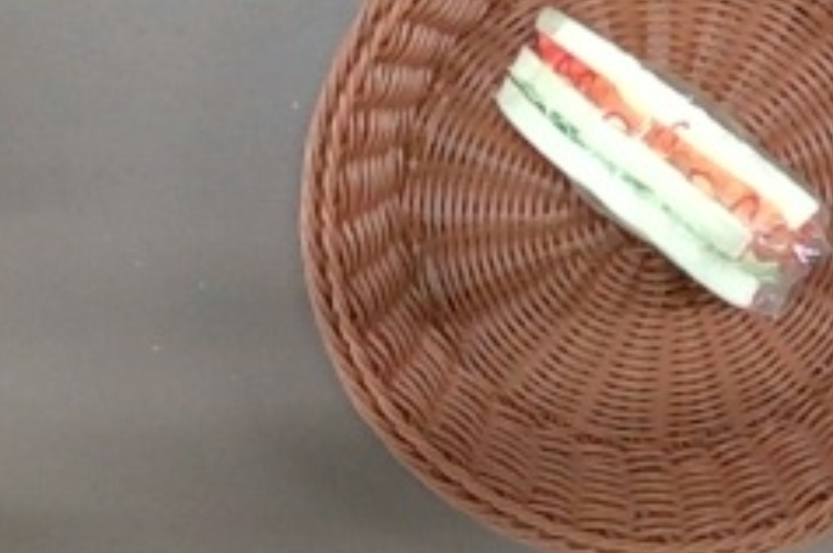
(1) Held at the same distance in front of a wrist camera, which would block more of the view, the basket @ (463,358) or the sandwich?
Solution: the basket
(2) If a label said the basket @ (463,358) is shorter than the sandwich, would the label be inaccurate?
Solution: yes
(3) If the sandwich were pushed sideways toward the image's middle, would it go right or left?
Solution: left
